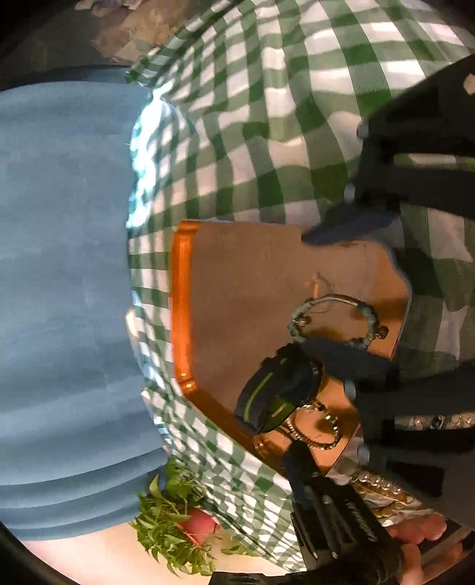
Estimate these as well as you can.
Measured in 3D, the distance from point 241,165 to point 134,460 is 71 cm.
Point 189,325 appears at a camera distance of 29 cm.
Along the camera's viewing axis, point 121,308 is 38 cm out.
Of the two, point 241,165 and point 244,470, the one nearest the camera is point 241,165.
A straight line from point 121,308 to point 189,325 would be 19 cm long.
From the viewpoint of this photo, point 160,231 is 30 cm away.
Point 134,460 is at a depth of 44 cm.
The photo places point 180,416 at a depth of 37 cm.
